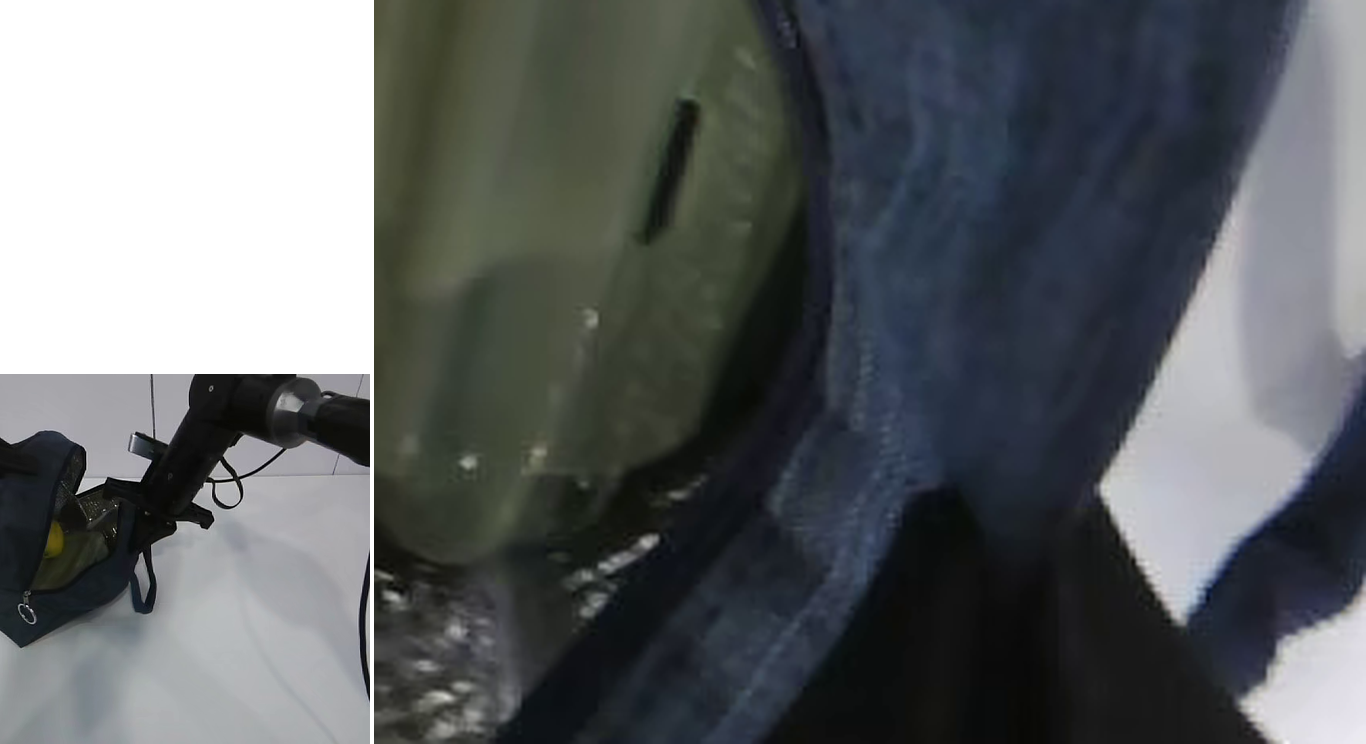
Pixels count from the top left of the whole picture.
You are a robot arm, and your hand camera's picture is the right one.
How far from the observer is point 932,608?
9.8 cm

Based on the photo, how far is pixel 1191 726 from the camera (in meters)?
0.09

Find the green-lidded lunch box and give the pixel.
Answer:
(433, 171)

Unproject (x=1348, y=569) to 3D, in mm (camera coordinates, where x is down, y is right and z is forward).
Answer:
(31, 74, 239)

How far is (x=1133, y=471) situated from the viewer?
26.1 cm

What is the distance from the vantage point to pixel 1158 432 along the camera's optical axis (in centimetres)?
25.7

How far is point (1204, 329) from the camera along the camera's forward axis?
0.25 m

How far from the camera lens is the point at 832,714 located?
3.46 inches

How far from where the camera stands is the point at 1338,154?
0.22m

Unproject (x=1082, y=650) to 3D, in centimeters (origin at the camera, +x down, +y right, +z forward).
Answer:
(1.6, 1.3, 9.3)

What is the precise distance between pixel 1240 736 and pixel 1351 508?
0.527ft

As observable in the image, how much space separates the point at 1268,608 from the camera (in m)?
0.25

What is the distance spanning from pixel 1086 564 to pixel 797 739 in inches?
1.01
